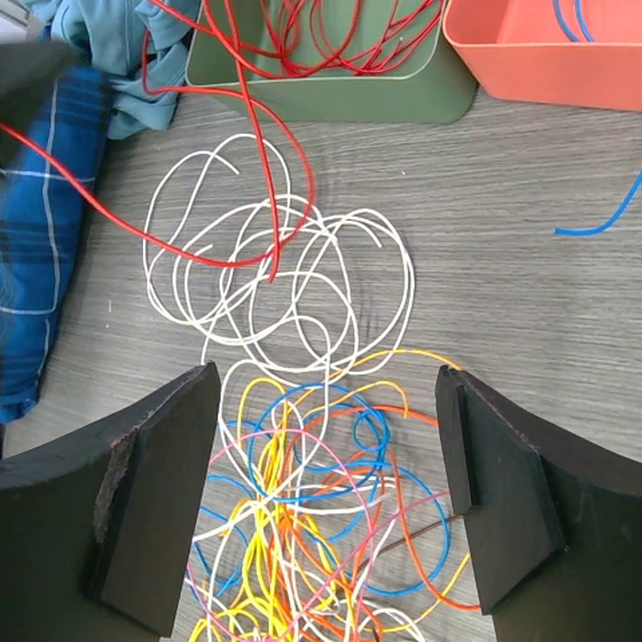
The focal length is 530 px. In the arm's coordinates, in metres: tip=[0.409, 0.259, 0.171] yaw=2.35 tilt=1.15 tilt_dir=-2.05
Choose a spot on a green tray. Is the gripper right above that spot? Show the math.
Green tray: at (432, 90)
Where the gripper would land: (493, 398)
Error right in the image ≈ -0.008 m
Error up in the image ≈ 0.153 m
Image right, in the arm's axes = (cos(yaw), sin(yaw)) = (cos(2.35), sin(2.35)) = (-0.703, 0.711)
Image up, in the arm's axes = (-sin(yaw), cos(yaw)) = (-0.711, -0.703)
Move = error right × image right + error up × image up = -0.008 × (-0.703, 0.711) + 0.153 × (-0.711, -0.703) = (-0.103, -0.113) m
New position = tip + move = (0.409, 0.259) + (-0.103, -0.113) = (0.306, 0.146) m
Length of the move = √((-0.103)² + (-0.113)²) = 0.153 m
Lined up (within 0.02 m)? 0.153 ≥ 0.02, so no
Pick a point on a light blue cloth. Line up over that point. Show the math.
Light blue cloth: at (104, 27)
Where the gripper would land: (493, 398)
Error right in the image ≈ -0.266 m
Error up in the image ≈ 0.287 m
Image right, in the arm's axes = (cos(yaw), sin(yaw)) = (cos(2.35), sin(2.35)) = (-0.703, 0.711)
Image up, in the arm's axes = (-sin(yaw), cos(yaw)) = (-0.711, -0.703)
Move = error right × image right + error up × image up = -0.266 × (-0.703, 0.711) + 0.287 × (-0.711, -0.703) = (-0.017, -0.391) m
New position = tip + move = (0.409, 0.259) + (-0.017, -0.391) = (0.392, -0.132) m
Length of the move = √((-0.017)² + (-0.391)²) = 0.391 m
Lined up before moving (within 0.02 m)? 0.391 ≥ 0.02, so no
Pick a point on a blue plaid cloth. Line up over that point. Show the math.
Blue plaid cloth: at (10, 241)
Where the gripper would land: (493, 398)
Error right in the image ≈ -0.388 m
Error up in the image ≈ 0.135 m
Image right, in the arm's axes = (cos(yaw), sin(yaw)) = (cos(2.35), sin(2.35)) = (-0.703, 0.711)
Image up, in the arm's axes = (-sin(yaw), cos(yaw)) = (-0.711, -0.703)
Move = error right × image right + error up × image up = -0.388 × (-0.703, 0.711) + 0.135 × (-0.711, -0.703) = (0.177, -0.371) m
New position = tip + move = (0.409, 0.259) + (0.177, -0.371) = (0.586, -0.112) m
Length of the move = √(0.177² + (-0.371)²) = 0.411 m
Lined up before moving (within 0.02 m)? 0.411 ≥ 0.02, so no
